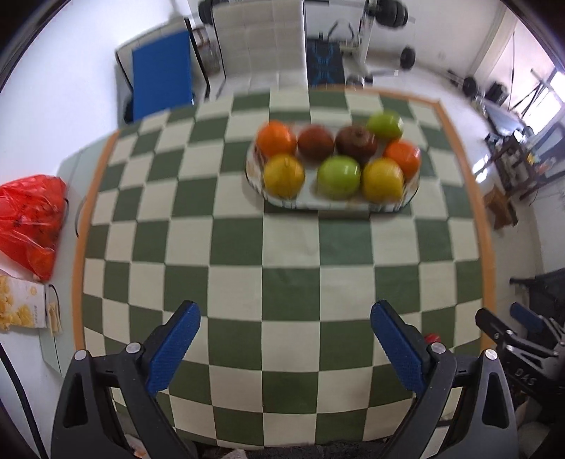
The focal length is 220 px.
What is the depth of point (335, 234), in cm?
30.4
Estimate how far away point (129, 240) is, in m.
0.32
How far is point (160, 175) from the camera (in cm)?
34.7
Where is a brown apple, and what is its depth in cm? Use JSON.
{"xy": [314, 141], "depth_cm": 28.5}
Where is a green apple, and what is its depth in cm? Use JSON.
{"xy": [338, 177], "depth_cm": 26.9}
